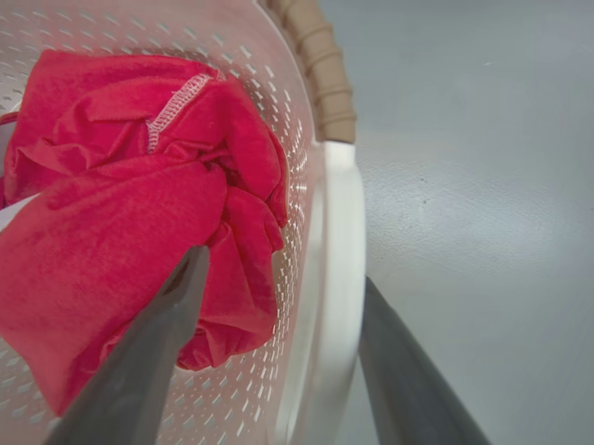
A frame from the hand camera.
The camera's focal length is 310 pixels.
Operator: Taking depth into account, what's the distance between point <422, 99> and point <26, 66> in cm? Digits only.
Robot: 26.1
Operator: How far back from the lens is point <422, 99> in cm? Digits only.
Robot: 22.6
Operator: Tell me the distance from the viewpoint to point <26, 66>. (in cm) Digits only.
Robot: 16.4
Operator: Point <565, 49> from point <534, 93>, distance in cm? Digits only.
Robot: 3.8
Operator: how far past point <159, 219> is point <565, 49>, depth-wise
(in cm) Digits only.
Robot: 7.4
